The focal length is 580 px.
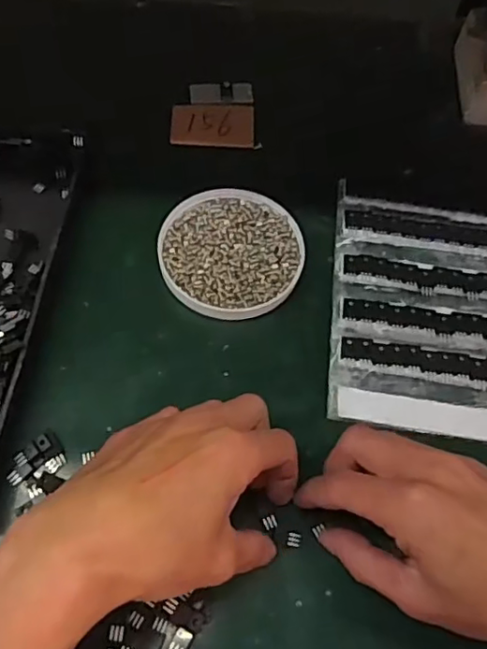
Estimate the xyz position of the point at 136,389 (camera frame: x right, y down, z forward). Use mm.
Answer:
(-68, 41, 360)

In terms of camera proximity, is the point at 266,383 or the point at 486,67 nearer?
the point at 266,383

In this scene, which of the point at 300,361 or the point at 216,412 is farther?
the point at 300,361

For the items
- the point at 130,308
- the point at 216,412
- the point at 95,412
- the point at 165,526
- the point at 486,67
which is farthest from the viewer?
the point at 486,67

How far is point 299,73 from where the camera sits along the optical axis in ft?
2.157

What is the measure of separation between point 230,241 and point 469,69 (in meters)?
0.251

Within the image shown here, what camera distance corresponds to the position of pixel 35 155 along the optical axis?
0.431m

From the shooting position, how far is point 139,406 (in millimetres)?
353

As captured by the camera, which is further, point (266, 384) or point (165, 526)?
point (266, 384)

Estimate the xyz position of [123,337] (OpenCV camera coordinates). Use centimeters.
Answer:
(-8.0, 0.9, 37.7)

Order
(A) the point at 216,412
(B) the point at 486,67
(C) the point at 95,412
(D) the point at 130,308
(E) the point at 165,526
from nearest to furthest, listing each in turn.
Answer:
(E) the point at 165,526
(A) the point at 216,412
(C) the point at 95,412
(D) the point at 130,308
(B) the point at 486,67

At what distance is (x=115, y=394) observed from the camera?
0.358 metres

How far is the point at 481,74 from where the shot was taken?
1.535 feet

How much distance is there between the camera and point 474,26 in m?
0.494

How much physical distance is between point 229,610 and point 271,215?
0.259m

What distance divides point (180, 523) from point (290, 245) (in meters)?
0.220

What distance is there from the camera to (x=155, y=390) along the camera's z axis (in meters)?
0.360

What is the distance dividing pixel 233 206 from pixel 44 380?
0.589 ft

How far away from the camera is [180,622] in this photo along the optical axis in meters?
0.294

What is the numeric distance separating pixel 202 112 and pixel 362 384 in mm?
261

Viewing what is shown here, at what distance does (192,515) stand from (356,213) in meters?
0.262

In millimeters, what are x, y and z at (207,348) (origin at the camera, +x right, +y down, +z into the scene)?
(-24, 16, 378)

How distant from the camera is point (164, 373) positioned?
366mm
